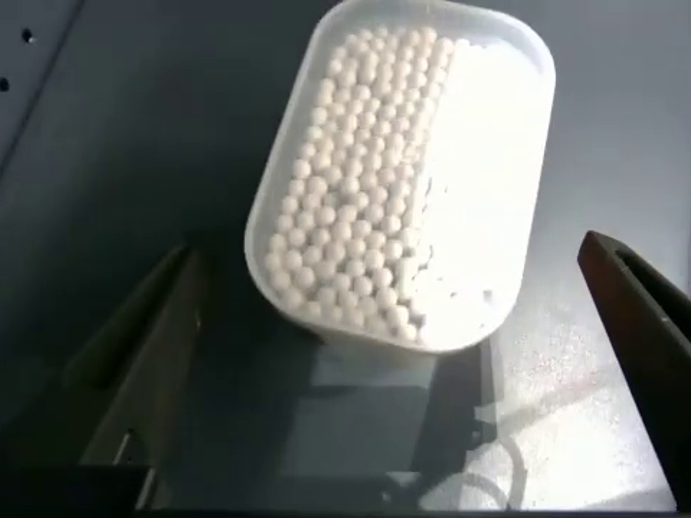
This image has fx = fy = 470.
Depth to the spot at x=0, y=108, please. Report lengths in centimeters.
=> 21.0 centimeters.
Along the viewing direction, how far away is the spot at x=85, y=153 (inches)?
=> 8.6 inches.
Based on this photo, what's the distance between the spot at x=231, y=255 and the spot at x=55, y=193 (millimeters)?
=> 88 millimeters.
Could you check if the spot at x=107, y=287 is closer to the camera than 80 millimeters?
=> No.
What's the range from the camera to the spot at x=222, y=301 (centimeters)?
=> 19.1 centimeters.
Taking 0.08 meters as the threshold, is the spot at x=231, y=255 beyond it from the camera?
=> Yes.
